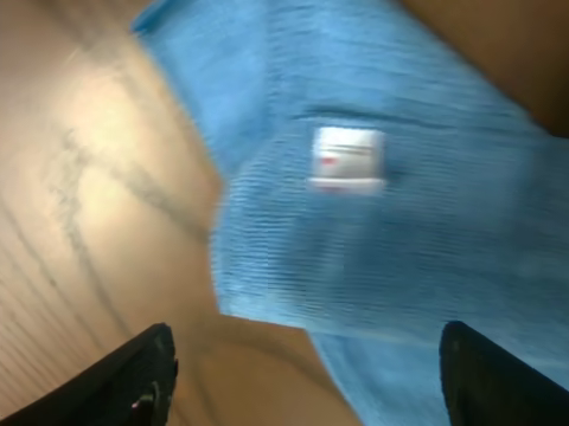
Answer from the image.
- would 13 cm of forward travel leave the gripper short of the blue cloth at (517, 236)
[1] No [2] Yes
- 1
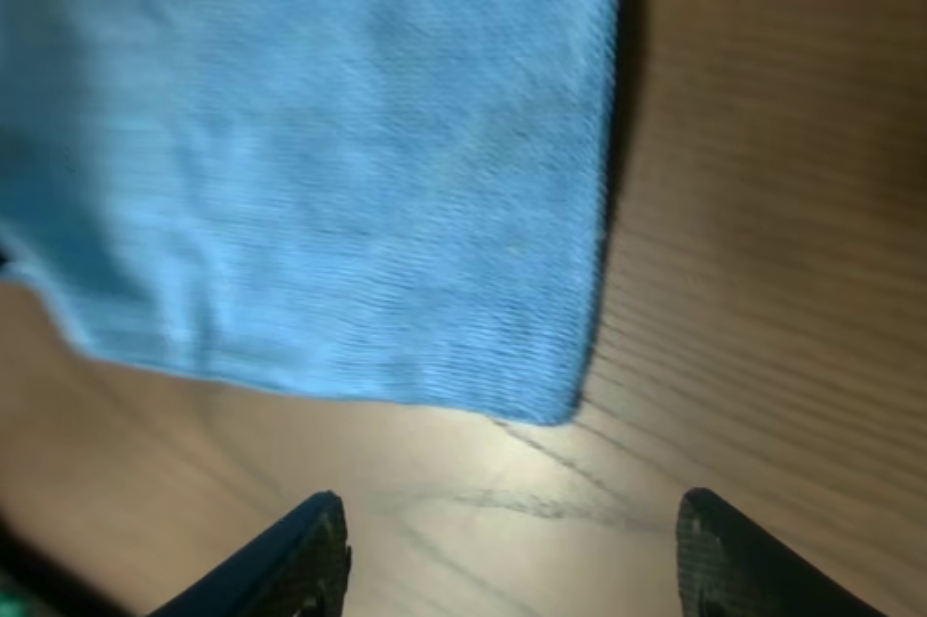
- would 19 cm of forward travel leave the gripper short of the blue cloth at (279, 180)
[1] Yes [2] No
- 2
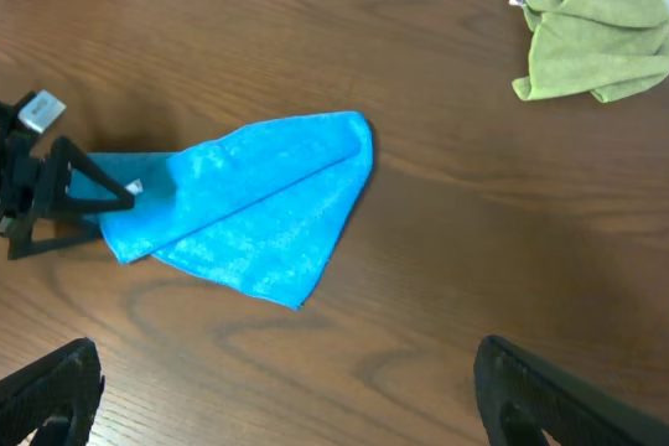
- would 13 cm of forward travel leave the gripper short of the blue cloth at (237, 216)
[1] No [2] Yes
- 2
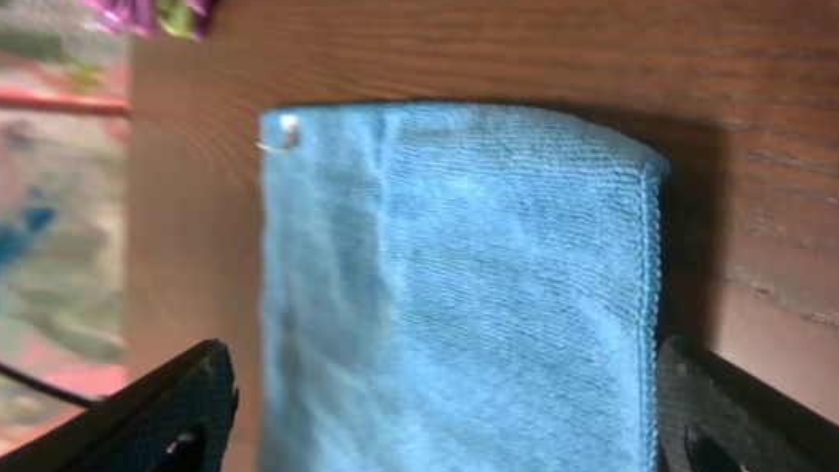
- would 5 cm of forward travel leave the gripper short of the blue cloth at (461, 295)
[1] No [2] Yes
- 2
